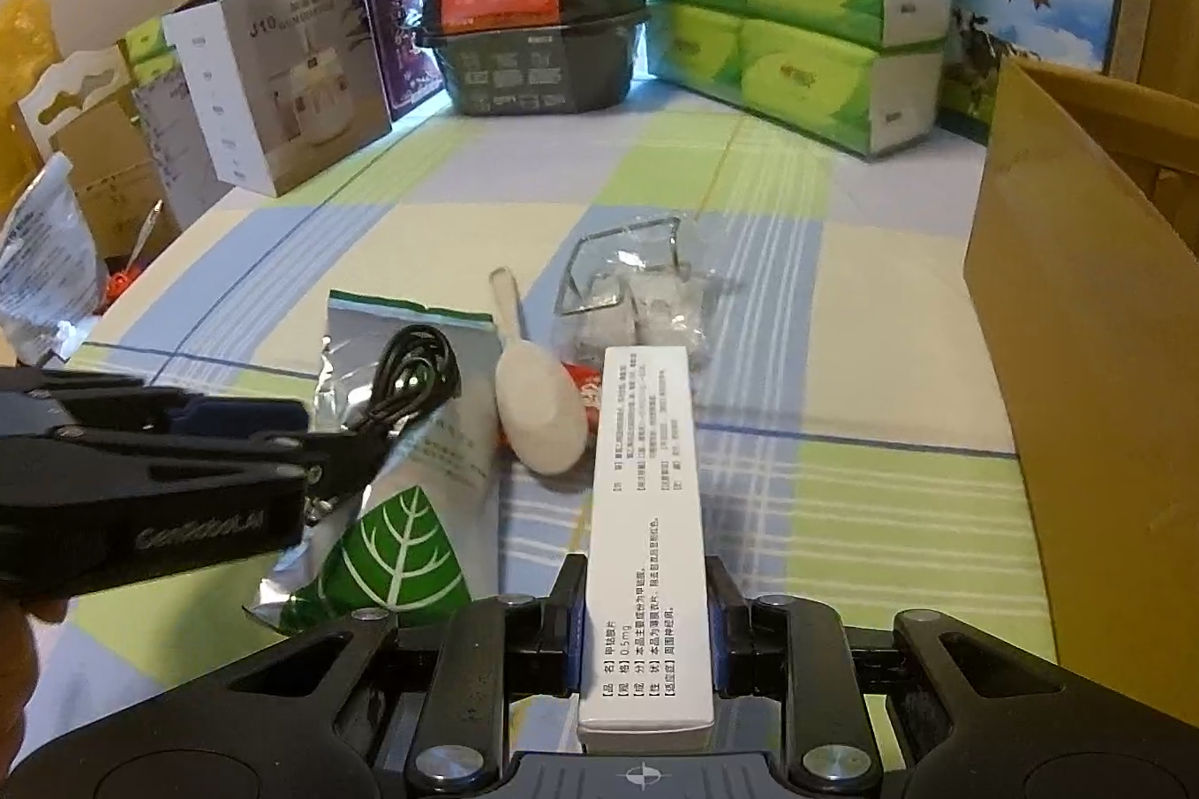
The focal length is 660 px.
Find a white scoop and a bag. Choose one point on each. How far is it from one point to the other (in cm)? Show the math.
White scoop: pixel (537, 420), depth ≈ 24.7 cm
Bag: pixel (395, 554), depth ≈ 19.1 cm
Offset across the image ≈ 5.4 cm
Depth offset = 24.7 - 19.1 = 5.6 cm
Total distance = √(offset across the image² + depth offset²) = √(5.4² + 5.6²) = 7.8 cm
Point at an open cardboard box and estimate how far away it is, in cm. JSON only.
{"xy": [1173, 376], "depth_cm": 12.5}
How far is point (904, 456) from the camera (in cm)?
25.0
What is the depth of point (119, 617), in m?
0.206
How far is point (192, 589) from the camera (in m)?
0.219
